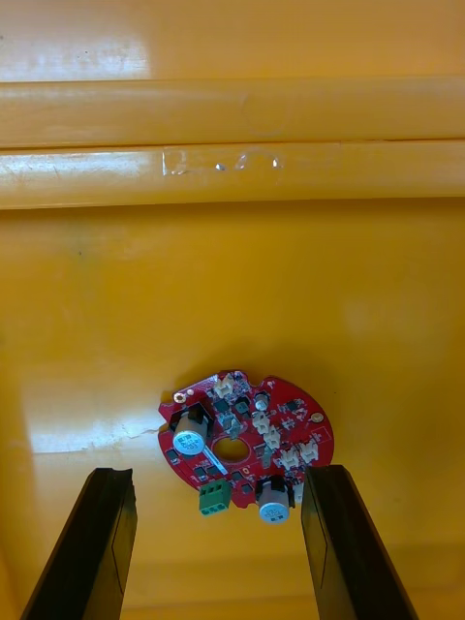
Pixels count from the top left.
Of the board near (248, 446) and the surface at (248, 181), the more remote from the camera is the board near (248, 446).
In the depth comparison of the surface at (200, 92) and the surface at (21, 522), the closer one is the surface at (200, 92).
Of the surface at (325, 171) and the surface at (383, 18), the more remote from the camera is the surface at (383, 18).
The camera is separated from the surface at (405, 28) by 15 cm.
